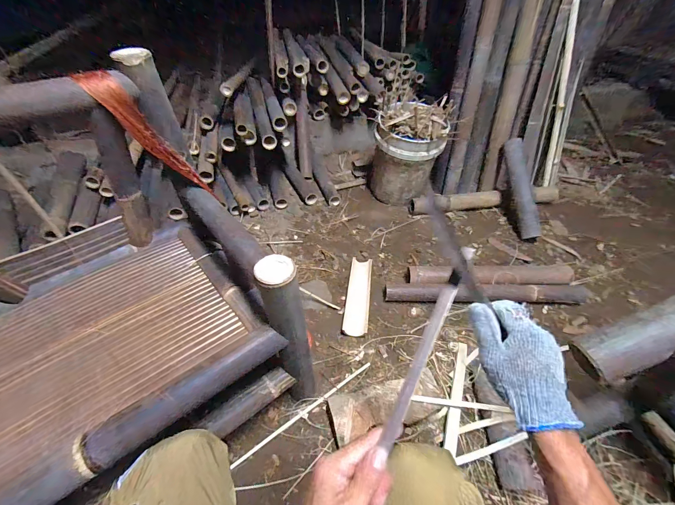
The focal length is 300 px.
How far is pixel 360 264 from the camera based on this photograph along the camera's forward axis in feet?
3.806

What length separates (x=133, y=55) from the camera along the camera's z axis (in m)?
0.557

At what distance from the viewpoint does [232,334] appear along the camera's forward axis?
0.588 meters

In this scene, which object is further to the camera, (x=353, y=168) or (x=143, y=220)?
(x=353, y=168)

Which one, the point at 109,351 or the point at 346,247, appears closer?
the point at 109,351

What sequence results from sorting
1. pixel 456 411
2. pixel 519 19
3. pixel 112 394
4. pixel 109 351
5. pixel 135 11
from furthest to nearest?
pixel 135 11 > pixel 519 19 > pixel 456 411 > pixel 109 351 > pixel 112 394

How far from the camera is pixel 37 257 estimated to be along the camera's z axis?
0.641m

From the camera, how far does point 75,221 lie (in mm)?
1053

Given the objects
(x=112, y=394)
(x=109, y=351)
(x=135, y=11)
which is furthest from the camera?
(x=135, y=11)

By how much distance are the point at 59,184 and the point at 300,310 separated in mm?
1441

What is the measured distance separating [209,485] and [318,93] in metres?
1.728

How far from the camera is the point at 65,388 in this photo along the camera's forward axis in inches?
19.87

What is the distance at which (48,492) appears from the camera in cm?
40.0

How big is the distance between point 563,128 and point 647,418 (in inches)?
47.37

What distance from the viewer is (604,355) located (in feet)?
1.397

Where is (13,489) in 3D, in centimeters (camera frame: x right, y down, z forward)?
(-44.0, 32.2, 40.2)

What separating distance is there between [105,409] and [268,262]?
1.143ft

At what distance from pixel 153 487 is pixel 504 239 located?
1.352 m

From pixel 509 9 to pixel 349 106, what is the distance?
2.413ft

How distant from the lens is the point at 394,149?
47.58 inches

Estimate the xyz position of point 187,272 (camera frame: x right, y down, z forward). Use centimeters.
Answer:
(-35.6, 4.9, 70.5)

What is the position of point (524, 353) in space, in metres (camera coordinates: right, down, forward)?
(0.201, 0.109, 0.319)

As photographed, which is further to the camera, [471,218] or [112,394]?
[471,218]
